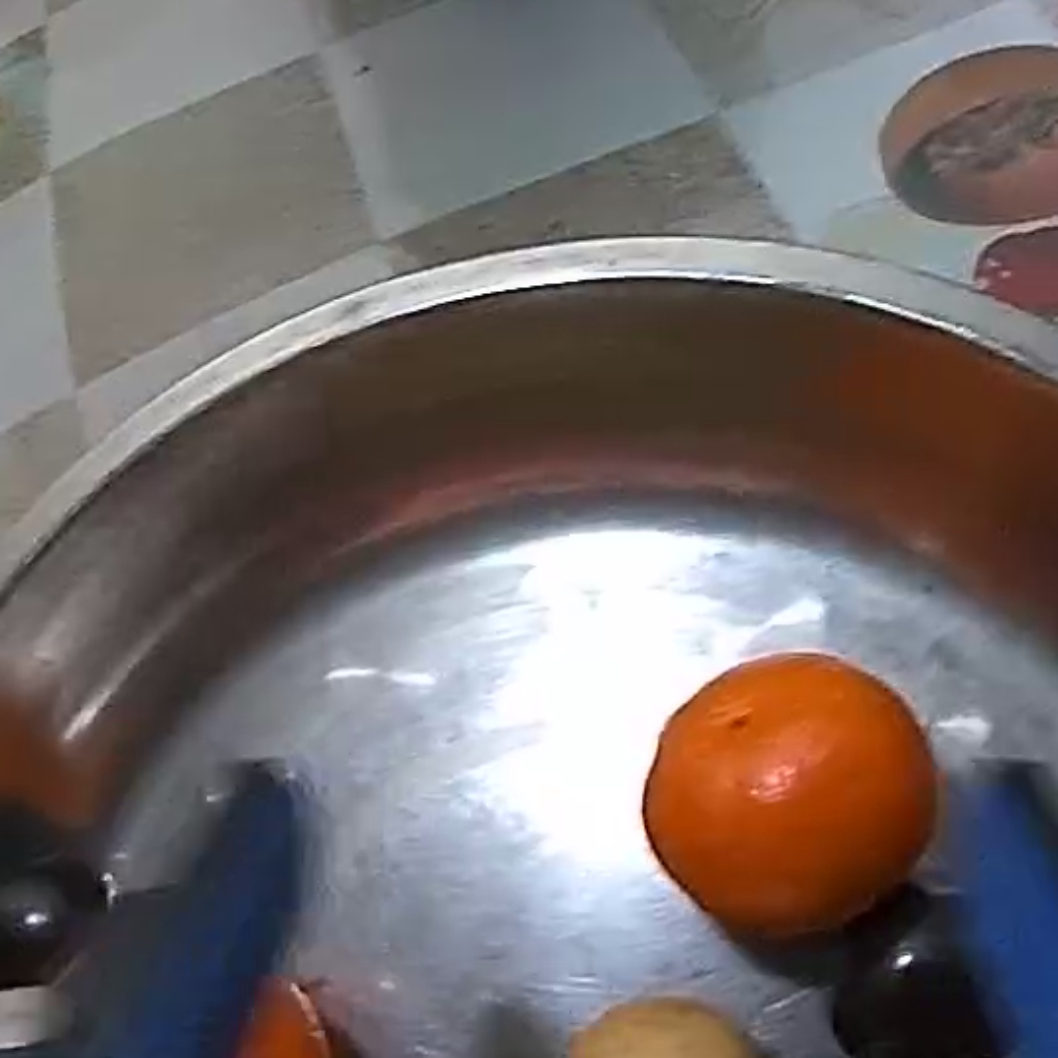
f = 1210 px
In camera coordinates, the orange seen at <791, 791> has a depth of 0.135 m.
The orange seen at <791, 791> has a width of 0.035 m.
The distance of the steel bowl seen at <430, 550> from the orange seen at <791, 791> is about 0.074 m.
